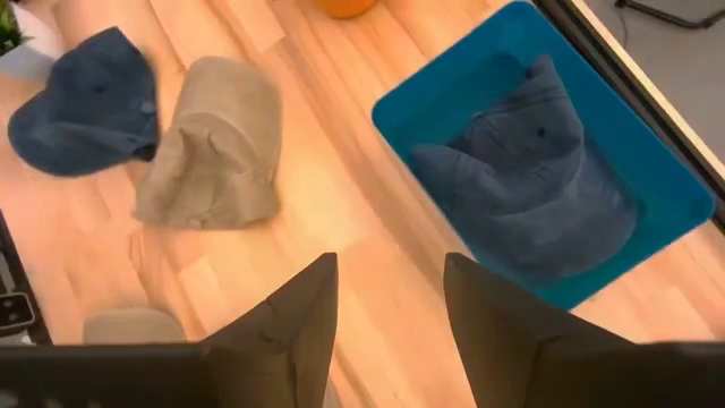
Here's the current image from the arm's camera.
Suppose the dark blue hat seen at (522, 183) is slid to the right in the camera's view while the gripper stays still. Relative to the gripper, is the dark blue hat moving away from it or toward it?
Away from it

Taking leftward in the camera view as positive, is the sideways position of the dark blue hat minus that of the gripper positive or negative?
Negative

